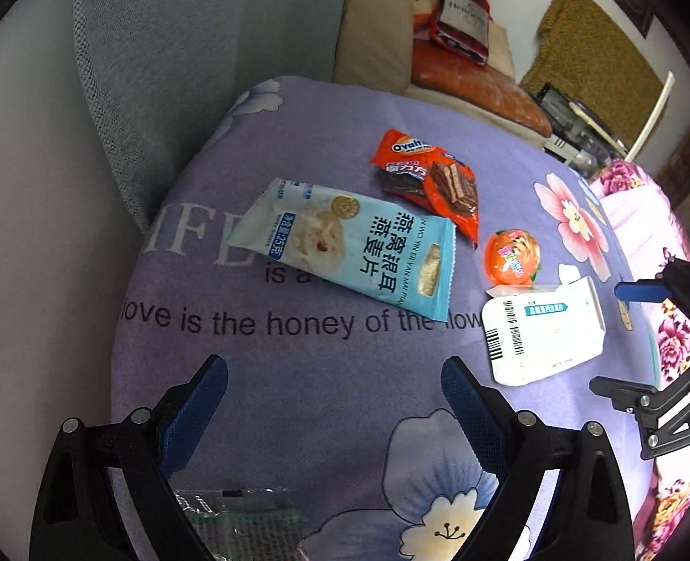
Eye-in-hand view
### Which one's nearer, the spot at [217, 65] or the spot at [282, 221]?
the spot at [282, 221]

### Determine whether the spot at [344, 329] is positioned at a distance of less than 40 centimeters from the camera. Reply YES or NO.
YES

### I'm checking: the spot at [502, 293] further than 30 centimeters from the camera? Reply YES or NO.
NO

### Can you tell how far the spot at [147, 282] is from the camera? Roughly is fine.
13 centimeters

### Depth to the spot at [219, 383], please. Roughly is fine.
10 centimeters

